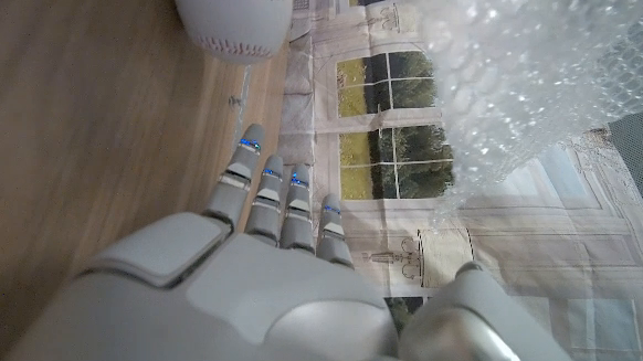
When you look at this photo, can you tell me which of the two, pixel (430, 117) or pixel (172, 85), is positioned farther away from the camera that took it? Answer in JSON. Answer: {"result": "pixel (430, 117)"}
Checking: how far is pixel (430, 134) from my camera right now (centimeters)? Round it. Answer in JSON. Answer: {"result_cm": 53}
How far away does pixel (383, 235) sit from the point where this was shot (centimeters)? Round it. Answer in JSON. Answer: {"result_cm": 50}
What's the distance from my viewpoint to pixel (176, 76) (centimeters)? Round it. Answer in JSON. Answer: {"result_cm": 16}
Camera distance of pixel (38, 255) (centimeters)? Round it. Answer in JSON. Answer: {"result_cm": 9}
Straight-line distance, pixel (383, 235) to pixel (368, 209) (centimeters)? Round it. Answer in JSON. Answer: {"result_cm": 6}
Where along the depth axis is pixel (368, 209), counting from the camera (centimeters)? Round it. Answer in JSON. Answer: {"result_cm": 51}
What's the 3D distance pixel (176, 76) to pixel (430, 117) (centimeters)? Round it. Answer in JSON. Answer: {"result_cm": 50}
